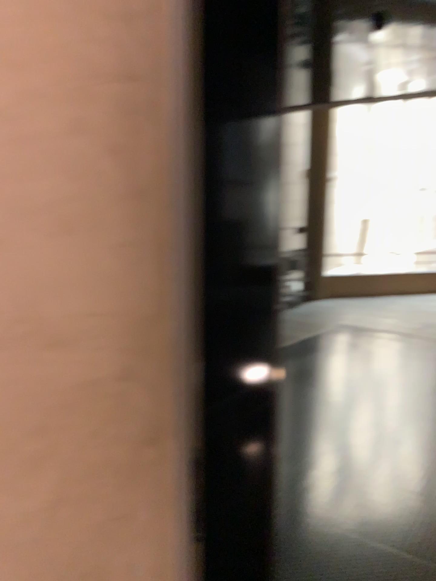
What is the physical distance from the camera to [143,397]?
0.77m

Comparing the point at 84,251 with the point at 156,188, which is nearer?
the point at 84,251

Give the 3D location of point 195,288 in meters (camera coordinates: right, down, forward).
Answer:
(-0.04, 0.00, 0.79)

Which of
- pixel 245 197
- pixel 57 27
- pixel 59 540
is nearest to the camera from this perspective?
pixel 57 27

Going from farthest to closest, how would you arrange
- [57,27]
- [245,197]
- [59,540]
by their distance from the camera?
[245,197], [59,540], [57,27]

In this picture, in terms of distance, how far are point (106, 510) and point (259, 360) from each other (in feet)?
1.40

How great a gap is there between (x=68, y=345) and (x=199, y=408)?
0.27m

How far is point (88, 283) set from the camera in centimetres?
68

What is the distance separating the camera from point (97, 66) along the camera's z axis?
0.64 metres

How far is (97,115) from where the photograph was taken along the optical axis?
0.65 metres

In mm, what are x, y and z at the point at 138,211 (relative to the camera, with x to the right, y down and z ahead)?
(-117, -113, 715)

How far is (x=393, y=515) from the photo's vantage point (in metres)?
2.60

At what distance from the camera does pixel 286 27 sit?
0.97 meters

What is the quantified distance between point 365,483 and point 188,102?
275 cm

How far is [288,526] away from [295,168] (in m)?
2.04

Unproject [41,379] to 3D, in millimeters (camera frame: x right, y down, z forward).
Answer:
(-238, 121, 655)

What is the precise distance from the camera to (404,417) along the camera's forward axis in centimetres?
380

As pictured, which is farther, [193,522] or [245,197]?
[245,197]

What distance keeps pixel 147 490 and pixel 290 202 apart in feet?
2.08

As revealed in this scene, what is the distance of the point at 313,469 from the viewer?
307 cm

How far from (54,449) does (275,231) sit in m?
0.60

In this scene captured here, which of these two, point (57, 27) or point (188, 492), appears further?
point (188, 492)

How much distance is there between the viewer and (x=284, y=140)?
3.31 ft
